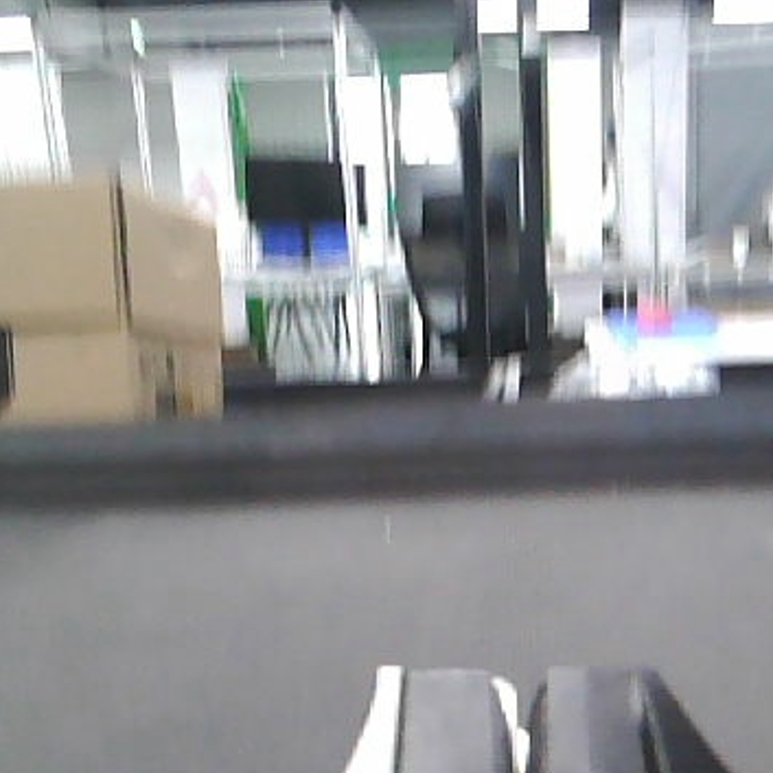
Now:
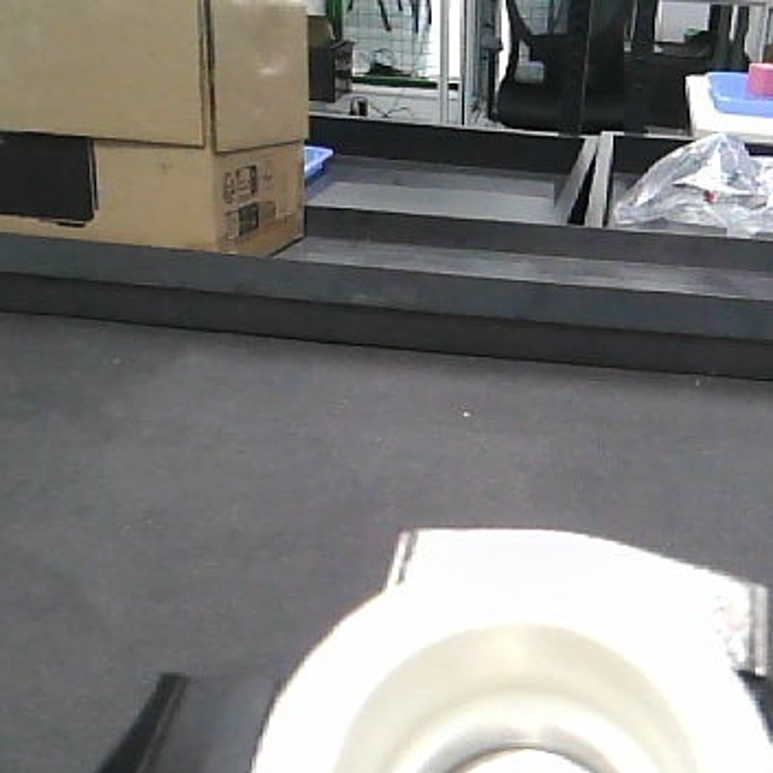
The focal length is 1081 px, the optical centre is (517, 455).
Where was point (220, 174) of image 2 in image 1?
[136, 352]
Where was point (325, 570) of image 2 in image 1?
[242, 643]
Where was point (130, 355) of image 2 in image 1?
[44, 525]
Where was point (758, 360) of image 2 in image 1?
[668, 464]
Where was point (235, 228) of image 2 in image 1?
[152, 409]
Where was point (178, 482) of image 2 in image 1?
[89, 602]
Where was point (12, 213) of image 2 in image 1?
out of view
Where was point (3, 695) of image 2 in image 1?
out of view
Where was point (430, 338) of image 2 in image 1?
[348, 482]
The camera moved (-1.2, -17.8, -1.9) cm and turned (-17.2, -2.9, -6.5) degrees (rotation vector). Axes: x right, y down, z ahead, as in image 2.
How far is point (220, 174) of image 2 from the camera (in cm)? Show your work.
In image 1: (136, 352)
Lens distortion: small
Corrected for the turn = (136, 352) rotated by (17.2, 2.9, 6.5) degrees = (202, -35)
Disparity in y = -35 - 174 = -209 px
Pixels from centre = -35 - 455 = -490 px
Depth = (focal length * move down - pixels from centre * move ahead) / disparity = (1081 * (-17.8) - (-490) * (-1.9)) / (-209) = (-19241.8 - 931) / (-209) = -20172.8 / (-209) = 96.5 cm
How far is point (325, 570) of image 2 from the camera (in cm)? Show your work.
In image 1: (242, 643)
Lens distortion: small
Corrected for the turn = (242, 643) rotated by (17.2, 2.9, 6.5) degrees = (300, 287)
Disparity in y = 287 - 570 = -283 px
Pixels from centre = 287 - 455 = -168 px
Depth = (focal length * move down - pixels from centre * move ahead) / disparity = (1081 * (-17.8) - (-168) * (-1.9)) / (-283) = (-19241.8 - 319.2) / (-283) = -19561 / (-283) = 69.1 cm
